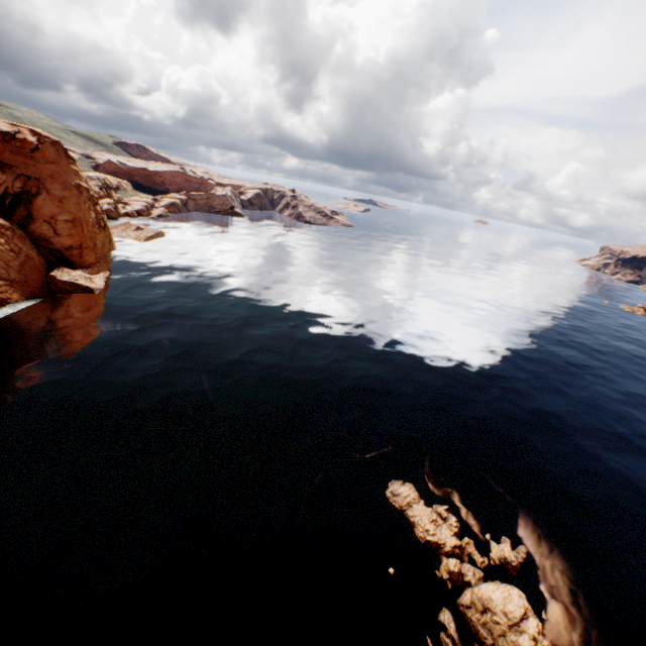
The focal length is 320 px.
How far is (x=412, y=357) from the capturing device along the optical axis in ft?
147

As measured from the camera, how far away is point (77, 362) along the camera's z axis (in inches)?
1261

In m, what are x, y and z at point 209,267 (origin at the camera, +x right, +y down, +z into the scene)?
(-22.57, -10.93, 64.19)

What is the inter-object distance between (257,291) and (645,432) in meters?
56.2

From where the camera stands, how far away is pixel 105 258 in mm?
58969

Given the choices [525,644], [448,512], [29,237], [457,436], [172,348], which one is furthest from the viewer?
[29,237]

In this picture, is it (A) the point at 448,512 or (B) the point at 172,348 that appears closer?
(A) the point at 448,512

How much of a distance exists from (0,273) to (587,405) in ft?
246

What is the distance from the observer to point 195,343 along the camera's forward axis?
38750 millimetres

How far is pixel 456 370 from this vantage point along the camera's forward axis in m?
43.6

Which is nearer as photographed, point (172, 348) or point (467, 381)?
point (172, 348)

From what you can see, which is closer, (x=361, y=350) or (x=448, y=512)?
(x=448, y=512)

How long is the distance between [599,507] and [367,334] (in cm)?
3063

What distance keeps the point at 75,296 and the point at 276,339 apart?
28.4 metres

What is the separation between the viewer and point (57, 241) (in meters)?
48.4

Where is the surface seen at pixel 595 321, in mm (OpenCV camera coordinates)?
(64322, -358, 76375)

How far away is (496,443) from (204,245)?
236ft

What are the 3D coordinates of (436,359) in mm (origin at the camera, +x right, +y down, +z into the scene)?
(15974, 5183, 45438)

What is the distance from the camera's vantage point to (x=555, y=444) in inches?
1308

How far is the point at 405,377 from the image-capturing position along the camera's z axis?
4003 centimetres

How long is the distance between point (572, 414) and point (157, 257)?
2831 inches

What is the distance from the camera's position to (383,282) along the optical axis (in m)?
76.0

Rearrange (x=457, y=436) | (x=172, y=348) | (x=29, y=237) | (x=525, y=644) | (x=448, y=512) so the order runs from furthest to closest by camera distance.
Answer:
1. (x=29, y=237)
2. (x=172, y=348)
3. (x=457, y=436)
4. (x=448, y=512)
5. (x=525, y=644)
